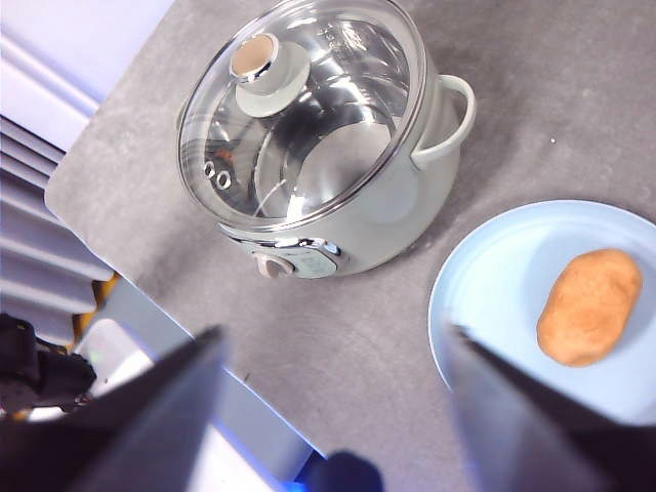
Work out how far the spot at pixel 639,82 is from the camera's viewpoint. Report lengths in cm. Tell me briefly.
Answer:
41.7 centimetres from the camera.
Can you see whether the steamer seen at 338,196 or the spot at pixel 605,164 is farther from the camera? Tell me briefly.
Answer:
The spot at pixel 605,164 is the farther one.
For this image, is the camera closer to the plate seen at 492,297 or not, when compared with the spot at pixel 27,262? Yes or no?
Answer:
Yes
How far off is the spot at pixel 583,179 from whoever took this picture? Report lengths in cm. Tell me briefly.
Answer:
Estimated at 40.8 centimetres.
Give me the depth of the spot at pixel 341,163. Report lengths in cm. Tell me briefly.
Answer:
It's about 50.7 centimetres away.
